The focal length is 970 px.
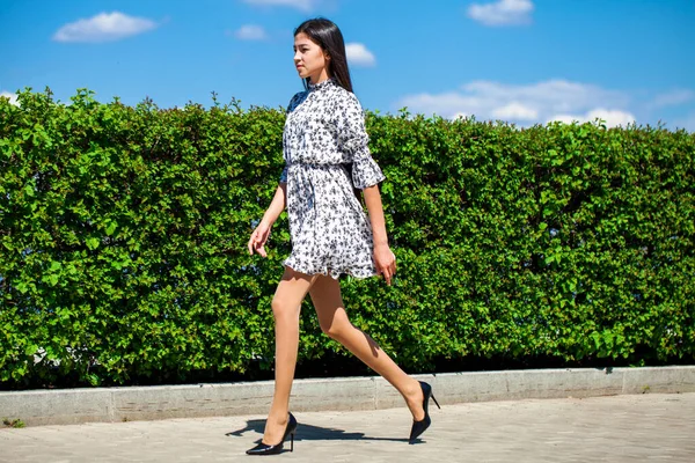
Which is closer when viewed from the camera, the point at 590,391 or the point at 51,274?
the point at 51,274

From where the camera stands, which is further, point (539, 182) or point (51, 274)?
point (539, 182)

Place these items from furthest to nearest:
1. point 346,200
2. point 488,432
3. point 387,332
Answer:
point 387,332 > point 488,432 > point 346,200

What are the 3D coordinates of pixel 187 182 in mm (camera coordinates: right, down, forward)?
(-1233, -378, 7480)

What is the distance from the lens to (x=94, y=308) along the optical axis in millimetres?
7402

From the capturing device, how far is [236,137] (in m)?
7.62

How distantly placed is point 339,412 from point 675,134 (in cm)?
462

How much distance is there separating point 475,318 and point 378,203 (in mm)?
3365

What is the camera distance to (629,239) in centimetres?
941

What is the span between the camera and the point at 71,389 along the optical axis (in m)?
7.11

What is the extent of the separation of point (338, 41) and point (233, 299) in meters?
2.67

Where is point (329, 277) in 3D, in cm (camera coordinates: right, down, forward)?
(-11, 28, 585)

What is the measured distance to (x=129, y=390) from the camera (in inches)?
281

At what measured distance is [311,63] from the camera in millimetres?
5727

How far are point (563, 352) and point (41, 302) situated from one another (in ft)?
15.7

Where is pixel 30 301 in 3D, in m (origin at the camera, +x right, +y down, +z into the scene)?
(-2.36, 0.52, 7.26)

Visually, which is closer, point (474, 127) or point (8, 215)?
point (8, 215)

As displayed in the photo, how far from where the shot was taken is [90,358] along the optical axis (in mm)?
7484

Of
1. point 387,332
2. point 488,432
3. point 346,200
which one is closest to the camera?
point 346,200

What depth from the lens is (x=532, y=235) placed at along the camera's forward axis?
8.79 metres

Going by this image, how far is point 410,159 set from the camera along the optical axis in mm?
8188

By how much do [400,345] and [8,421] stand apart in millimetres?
3240

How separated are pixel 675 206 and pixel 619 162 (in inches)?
35.0
